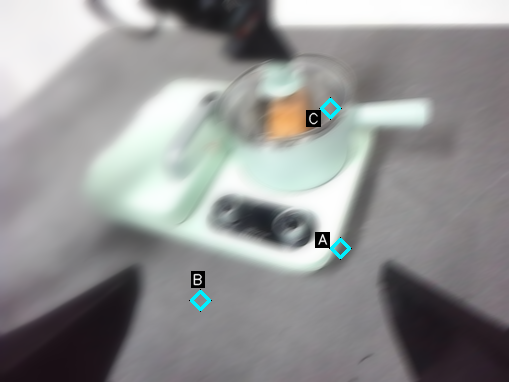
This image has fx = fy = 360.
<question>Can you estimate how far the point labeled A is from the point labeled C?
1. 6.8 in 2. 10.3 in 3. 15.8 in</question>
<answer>1. 6.8 in</answer>
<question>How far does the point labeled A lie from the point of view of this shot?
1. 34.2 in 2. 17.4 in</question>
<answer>2. 17.4 in</answer>
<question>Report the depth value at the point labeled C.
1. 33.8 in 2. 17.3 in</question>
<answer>2. 17.3 in</answer>
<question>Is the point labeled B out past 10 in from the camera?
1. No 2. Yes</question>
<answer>2. Yes</answer>
